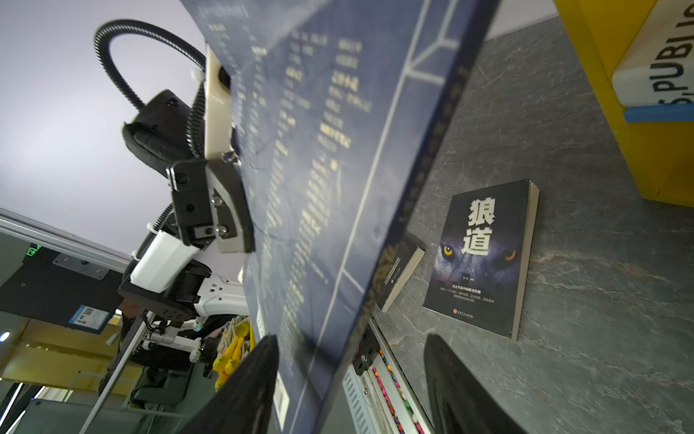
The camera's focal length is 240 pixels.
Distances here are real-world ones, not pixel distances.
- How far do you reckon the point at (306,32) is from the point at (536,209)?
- 41.2 centimetres
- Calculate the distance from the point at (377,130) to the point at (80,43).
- 80.3 centimetres
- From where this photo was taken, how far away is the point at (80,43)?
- 51.5 centimetres
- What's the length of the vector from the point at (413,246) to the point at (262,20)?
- 46.7 centimetres
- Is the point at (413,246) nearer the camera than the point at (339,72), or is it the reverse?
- The point at (339,72)
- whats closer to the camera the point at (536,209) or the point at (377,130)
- The point at (377,130)
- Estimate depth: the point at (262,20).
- 8.6 centimetres
